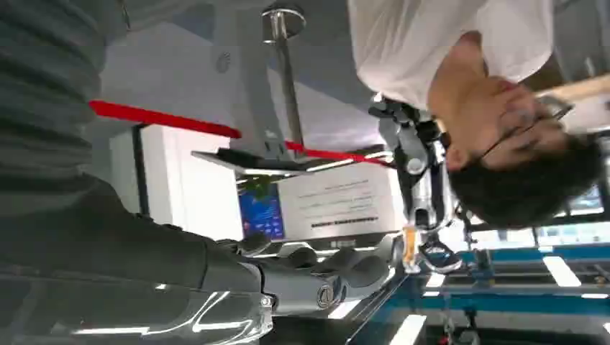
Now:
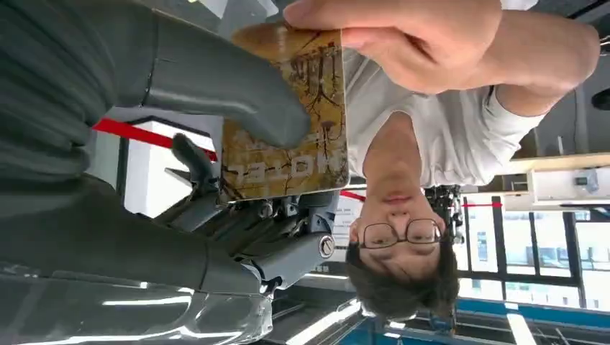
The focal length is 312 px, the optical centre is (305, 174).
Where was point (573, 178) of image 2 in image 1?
[604, 103]
